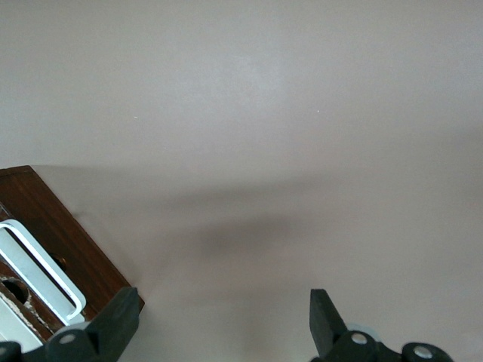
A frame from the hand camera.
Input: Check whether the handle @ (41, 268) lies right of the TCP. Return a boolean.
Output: false
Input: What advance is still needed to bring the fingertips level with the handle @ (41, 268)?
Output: Around 0.239m forward.
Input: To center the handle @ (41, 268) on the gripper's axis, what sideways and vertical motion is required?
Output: It's 0.275m left and 0.107m down in the gripper's frame.
